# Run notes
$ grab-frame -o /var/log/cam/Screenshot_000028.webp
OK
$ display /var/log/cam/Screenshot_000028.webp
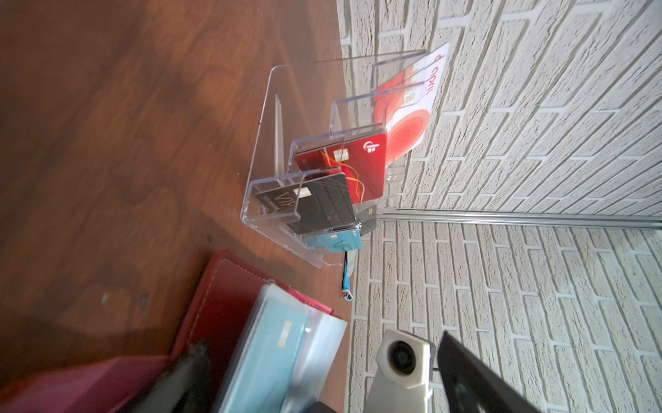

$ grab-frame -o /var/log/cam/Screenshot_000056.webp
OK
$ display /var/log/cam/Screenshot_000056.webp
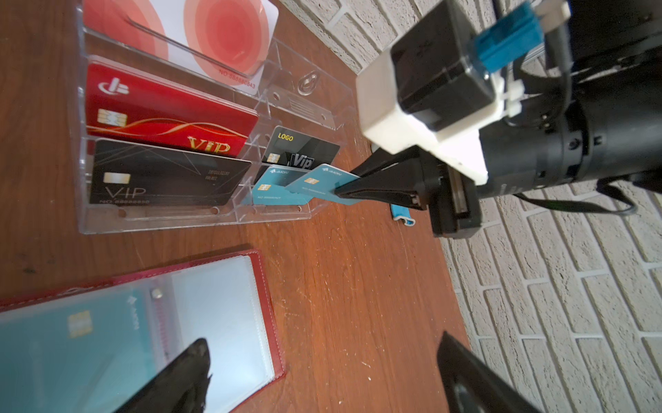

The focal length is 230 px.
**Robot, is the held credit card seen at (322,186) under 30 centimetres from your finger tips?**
yes

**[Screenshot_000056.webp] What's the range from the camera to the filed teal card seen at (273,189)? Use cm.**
22.0 centimetres

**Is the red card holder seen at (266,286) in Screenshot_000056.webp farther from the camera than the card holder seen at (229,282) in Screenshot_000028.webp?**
yes

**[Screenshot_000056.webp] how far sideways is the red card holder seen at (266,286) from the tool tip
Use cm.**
5.1 centimetres to the left

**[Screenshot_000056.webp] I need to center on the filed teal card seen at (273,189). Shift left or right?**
left

